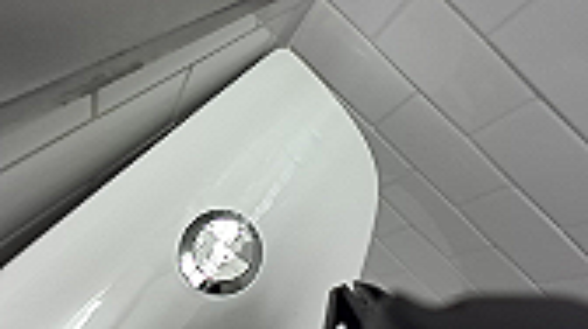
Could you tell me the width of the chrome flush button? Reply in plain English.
Somewhere near 5.7 cm.

